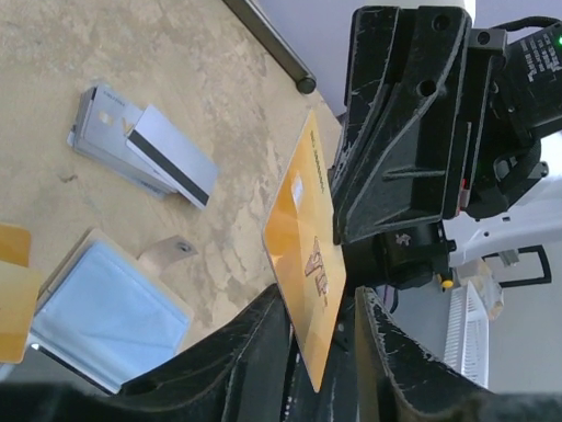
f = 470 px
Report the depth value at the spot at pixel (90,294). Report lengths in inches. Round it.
13

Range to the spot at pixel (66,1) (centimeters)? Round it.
40

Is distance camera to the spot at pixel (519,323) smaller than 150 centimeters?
No.

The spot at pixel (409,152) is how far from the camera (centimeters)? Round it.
22

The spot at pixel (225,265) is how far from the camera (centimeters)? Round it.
44

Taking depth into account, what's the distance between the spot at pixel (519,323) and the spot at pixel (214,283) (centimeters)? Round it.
253

